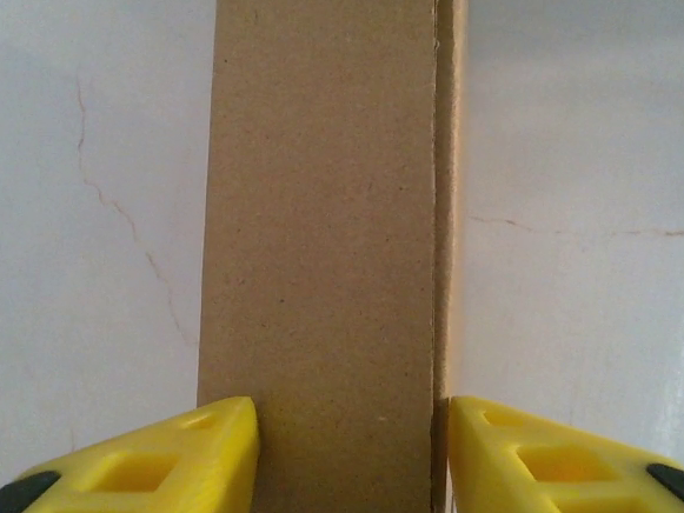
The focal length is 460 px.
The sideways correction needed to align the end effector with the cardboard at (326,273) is 0.2 inches left.
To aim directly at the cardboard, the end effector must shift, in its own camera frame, up.
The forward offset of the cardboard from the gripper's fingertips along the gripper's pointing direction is 0.4 inches.
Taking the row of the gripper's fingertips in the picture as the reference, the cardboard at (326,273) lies above it.
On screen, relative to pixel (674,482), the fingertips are higher.
